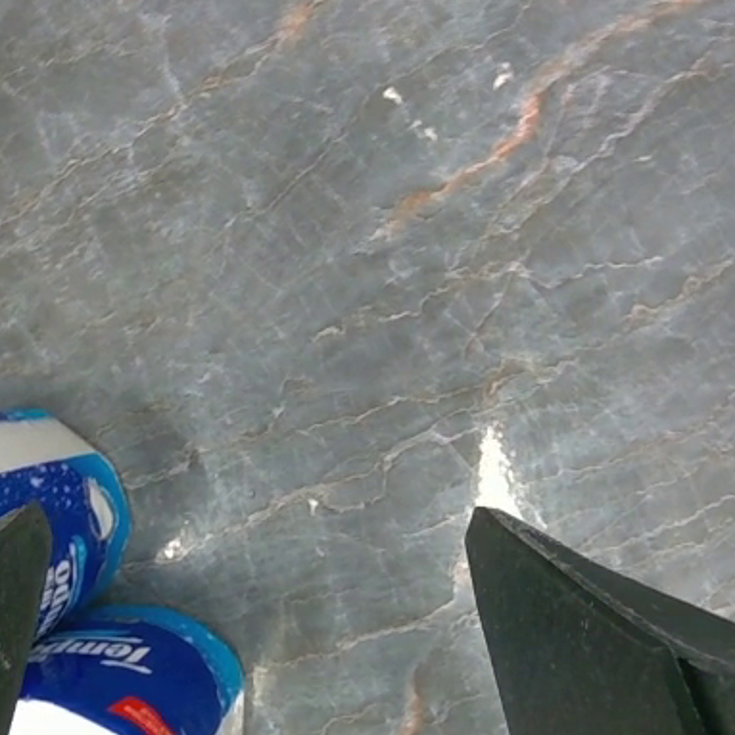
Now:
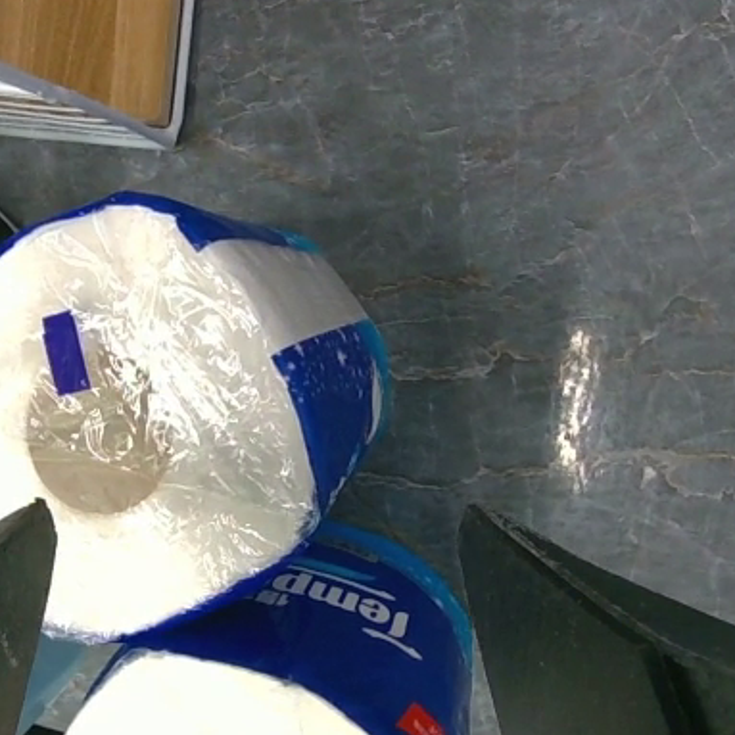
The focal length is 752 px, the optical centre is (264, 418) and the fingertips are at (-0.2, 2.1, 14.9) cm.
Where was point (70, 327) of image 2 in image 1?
out of view
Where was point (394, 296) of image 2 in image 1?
[111, 432]
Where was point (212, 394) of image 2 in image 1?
out of view
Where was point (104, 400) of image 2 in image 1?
out of view
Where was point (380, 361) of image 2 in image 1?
[106, 479]
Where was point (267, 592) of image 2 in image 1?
[34, 656]
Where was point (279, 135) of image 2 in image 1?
[7, 346]
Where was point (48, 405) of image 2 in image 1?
out of view
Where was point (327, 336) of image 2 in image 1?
[18, 471]
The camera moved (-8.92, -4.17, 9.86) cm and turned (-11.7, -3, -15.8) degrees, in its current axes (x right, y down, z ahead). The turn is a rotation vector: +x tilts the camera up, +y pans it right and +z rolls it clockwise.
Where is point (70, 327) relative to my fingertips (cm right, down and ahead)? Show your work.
Match in image 1: out of view, so can't triangulate
Depth: about 17.0 cm
Right of the camera = (x - centre x) * depth / focal length = (70 - 264) * 17.0 / 752 = -4.4 cm
Down from the camera = (y - centre y) * depth / focal length = (327 - 418) * 17.0 / 752 = -2.1 cm
From the fingertips = (right, down, depth) - fingertips = (-4.4, -2.1, 17.0) - (-0.2, 2.1, 14.9) = (-4.2, -4.2, 2.1) cm
If I closed now, would that point be between the fingertips? no
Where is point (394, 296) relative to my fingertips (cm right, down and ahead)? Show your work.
Match in image 1: (111, 432)
Lens distortion: small
With the camera's turn undone = (111, 432) rotated by (11.7, 3, 15.8) degrees = (172, 242)
Disparity in x = 172 - 394 = -222 px
Pixels from centre = 172 - 264 = -92 px
Depth = (focal length * move right - pixels from centre * move ahead) / disparity = (752 * (-8.92) - (-92) * 9.86) / (-222) = (-6707.84 - (-907.12)) / (-222) = -5800.72 / (-222) = 26.1 cm
Right of the camera = (x - centre x) * depth / focal length = (394 - 264) * 26.1 / 752 = 4.5 cm
Down from the camera = (y - centre y) * depth / focal length = (296 - 418) * 26.1 / 752 = -4.2 cm
From the fingertips = (right, down, depth) - fingertips = (4.5, -4.2, 26.1) - (-0.2, 2.1, 14.9) = (4.7, -6.3, 11.2) cm
If I closed now, would that point be between the fingertips? no
